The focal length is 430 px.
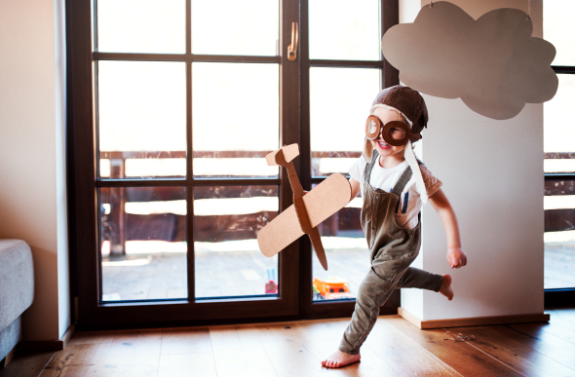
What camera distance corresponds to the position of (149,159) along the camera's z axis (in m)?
1.72

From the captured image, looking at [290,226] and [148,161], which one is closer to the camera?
[290,226]

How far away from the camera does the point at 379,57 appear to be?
6.07 ft

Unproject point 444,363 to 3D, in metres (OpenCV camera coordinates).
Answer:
(0.50, 0.56, 1.37)

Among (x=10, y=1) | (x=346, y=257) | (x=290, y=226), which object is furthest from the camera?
(x=346, y=257)

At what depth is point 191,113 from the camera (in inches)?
67.4

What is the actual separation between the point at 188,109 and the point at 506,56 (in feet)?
3.74

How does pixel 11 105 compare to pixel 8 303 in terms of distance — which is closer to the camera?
pixel 8 303

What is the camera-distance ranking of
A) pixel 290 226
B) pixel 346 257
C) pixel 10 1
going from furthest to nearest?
pixel 346 257 > pixel 10 1 > pixel 290 226

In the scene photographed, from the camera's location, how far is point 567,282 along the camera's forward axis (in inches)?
80.8

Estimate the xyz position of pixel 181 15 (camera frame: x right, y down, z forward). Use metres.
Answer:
(-0.42, -0.69, 1.70)

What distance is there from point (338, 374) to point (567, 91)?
171 cm

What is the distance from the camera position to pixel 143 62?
5.56 feet

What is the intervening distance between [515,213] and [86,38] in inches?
71.7

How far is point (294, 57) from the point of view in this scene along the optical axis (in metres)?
1.71

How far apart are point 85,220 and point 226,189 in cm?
55

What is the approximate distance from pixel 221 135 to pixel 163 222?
1.38ft

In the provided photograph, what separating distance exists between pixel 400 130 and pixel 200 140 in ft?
2.76

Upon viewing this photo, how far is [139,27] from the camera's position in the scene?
169 cm

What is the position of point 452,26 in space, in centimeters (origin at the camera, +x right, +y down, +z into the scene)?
(51, -50, 133)

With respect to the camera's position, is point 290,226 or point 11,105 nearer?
point 290,226

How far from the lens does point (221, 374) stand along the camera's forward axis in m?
1.29

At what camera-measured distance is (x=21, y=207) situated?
1.48 m
